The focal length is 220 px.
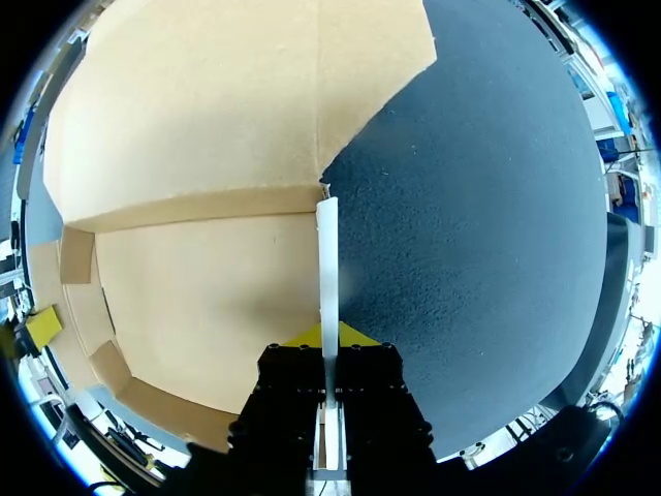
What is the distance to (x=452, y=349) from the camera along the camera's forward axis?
11.2 cm

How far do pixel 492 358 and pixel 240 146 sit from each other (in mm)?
212

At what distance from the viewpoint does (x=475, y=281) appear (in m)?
0.107

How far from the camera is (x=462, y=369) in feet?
0.375

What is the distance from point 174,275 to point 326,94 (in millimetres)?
129

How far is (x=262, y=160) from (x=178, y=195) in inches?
2.01

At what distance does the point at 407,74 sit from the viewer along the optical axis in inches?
3.65

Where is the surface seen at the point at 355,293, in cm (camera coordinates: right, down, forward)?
(1.2, 2.3, 10.6)

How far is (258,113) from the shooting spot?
3.53 inches

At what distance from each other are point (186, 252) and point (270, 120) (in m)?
0.082

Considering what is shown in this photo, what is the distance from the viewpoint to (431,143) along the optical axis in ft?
0.322

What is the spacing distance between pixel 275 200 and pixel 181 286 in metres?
0.075

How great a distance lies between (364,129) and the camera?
9.7cm

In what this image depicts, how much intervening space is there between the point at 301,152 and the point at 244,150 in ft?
0.092

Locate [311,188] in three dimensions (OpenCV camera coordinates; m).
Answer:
(-0.010, -0.027, 0.096)

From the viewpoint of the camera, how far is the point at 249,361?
0.106 meters

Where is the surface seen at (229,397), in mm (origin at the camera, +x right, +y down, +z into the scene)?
(-69, 100, 109)

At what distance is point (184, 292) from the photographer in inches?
4.01
